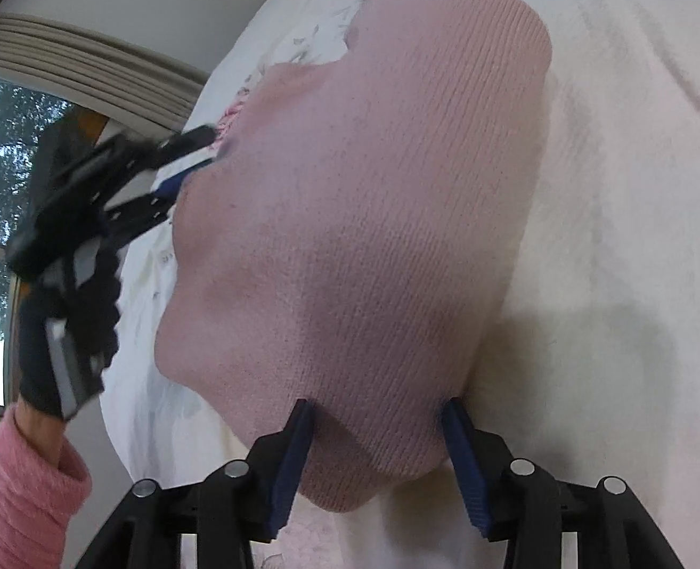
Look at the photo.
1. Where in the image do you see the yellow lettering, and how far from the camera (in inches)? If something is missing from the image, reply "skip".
skip
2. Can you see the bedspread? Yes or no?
yes
